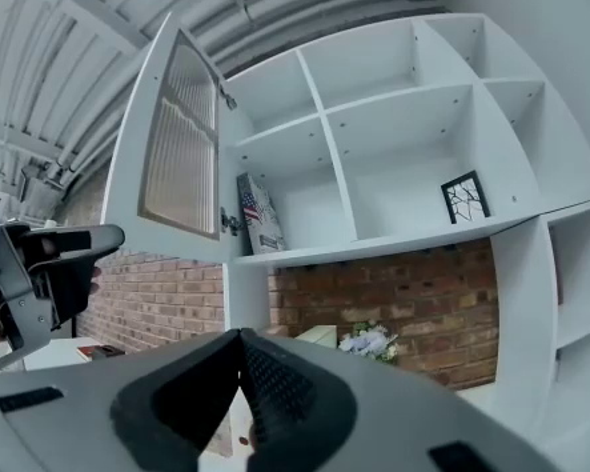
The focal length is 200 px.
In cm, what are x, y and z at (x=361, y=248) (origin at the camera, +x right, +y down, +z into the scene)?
(12.3, 2.3, 37.7)

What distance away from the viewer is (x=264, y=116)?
0.751 meters

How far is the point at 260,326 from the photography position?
54.8 cm

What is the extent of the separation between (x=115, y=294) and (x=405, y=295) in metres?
1.562

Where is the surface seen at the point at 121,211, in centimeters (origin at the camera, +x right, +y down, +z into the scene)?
(-23.1, -3.3, 20.6)

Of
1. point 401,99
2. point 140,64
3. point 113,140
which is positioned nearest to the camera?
point 401,99

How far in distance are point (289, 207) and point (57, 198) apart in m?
3.703

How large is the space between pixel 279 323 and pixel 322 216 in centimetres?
39.3

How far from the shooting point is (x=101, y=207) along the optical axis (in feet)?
4.065

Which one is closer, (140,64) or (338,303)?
(338,303)

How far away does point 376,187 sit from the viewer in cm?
61.6

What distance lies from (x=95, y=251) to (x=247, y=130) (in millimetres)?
688

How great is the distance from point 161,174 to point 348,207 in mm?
350

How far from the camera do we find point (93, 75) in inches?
33.27

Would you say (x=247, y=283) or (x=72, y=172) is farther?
(x=72, y=172)

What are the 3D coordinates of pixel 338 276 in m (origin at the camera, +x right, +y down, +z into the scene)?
(0.144, 0.130, 0.661)

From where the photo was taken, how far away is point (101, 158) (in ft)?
4.671

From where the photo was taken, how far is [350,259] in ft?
2.056

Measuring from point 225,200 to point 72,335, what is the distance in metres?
2.098

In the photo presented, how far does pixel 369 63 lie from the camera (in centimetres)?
58.3

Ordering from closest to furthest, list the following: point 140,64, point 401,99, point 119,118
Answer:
point 401,99 < point 140,64 < point 119,118

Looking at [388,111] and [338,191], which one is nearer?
[388,111]

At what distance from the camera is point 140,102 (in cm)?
24.0
